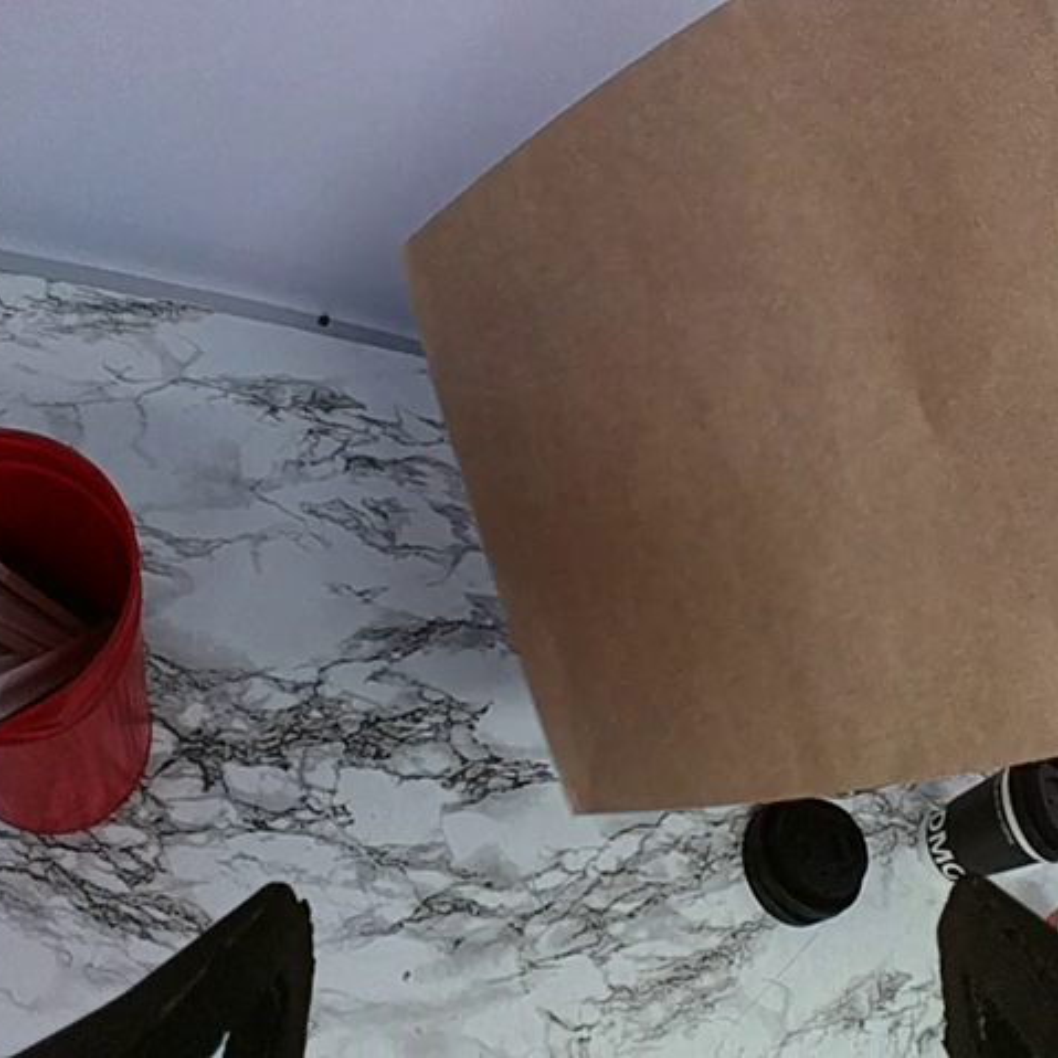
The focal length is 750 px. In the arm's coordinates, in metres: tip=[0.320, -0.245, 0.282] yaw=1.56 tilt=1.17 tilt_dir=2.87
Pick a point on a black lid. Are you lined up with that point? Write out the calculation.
Black lid: pixel (807, 853)
Spot straight below the gripper: (310, 985)
Offset right in the image: about 0.282 m
Offset up in the image: about 0.098 m
Image right, in the arm's axes = (cos(yaw), sin(yaw)) = (cos(1.56), sin(1.56)) = (0.011, 1.000)
Image up, in the arm's axes = (-sin(yaw), cos(yaw)) = (-1.000, 0.011)
Move = offset right * image right + offset up * image up = 0.282 * (0.011, 1.000) + 0.098 * (-1.000, 0.011) = (-0.095, 0.283) m
Goal = tip + move = (0.320, -0.245) + (-0.095, 0.283) = (0.225, 0.038) m
Distance to move = sqrt((-0.095)^2 + 0.283^2) = 0.299 m
Lined up (within 0.02 m)? 0.299 >= 0.02, so no
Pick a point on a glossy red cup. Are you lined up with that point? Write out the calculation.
Glossy red cup: pixel (60, 765)
Spot straight below the gripper: (310, 985)
Offset right in the image: about -0.116 m
Offset up in the image: about 0.048 m
Image right, in the arm's axes = (cos(yaw), sin(yaw)) = (cos(1.56), sin(1.56)) = (0.011, 1.000)
Image up, in the arm's axes = (-sin(yaw), cos(yaw)) = (-1.000, 0.011)
Move = offset right * image right + offset up * image up = -0.116 * (0.011, 1.000) + 0.048 * (-1.000, 0.011) = (-0.049, -0.115) m
Goal = tip + move = (0.320, -0.245) + (-0.049, -0.115) = (0.271, -0.360) m
Distance to move = sqrt((-0.049)^2 + (-0.115)^2) = 0.125 m
Lined up (within 0.02 m)? 0.125 >= 0.02, so no
